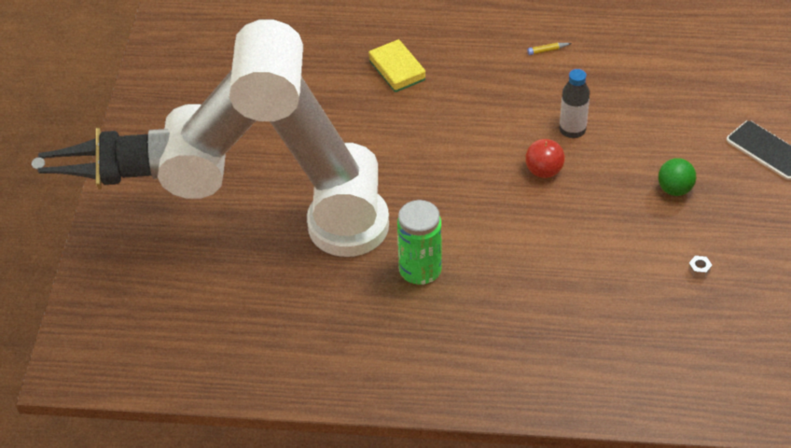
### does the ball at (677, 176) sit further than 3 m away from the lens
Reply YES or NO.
NO

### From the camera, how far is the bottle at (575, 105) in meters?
Its depth is about 2.62 m.

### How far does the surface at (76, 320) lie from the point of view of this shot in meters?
Approximately 2.44 m.

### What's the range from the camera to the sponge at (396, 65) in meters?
Roughly 2.79 m.

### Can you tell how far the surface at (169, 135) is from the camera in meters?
Looks like 2.42 m.

